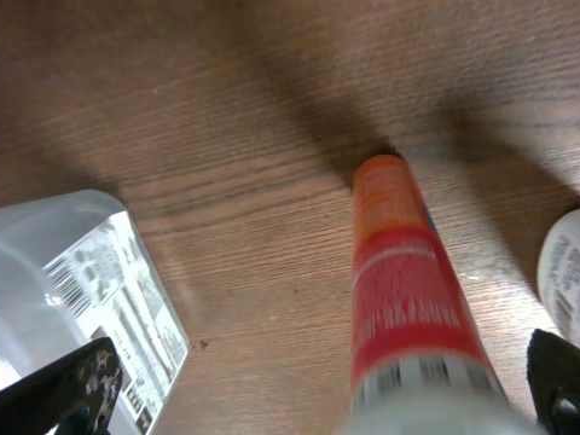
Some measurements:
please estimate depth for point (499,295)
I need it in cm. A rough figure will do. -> 19
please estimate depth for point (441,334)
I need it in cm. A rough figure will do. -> 8
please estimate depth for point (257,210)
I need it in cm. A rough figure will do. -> 19
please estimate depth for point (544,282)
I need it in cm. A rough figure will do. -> 18
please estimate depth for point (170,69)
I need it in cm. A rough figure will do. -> 17
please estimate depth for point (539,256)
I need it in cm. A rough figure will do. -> 18
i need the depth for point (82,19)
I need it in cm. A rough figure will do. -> 17
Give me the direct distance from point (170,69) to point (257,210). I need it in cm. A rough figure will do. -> 7
